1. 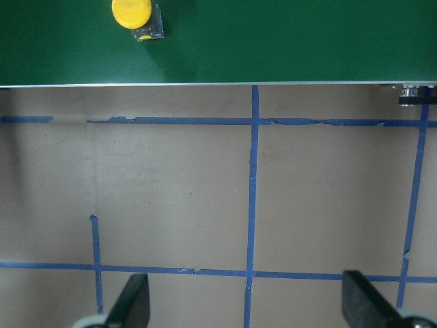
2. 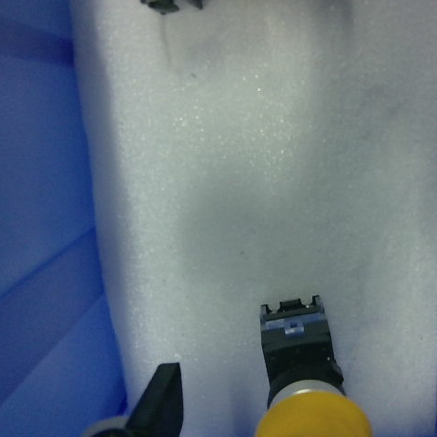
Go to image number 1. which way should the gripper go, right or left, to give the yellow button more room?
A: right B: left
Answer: A
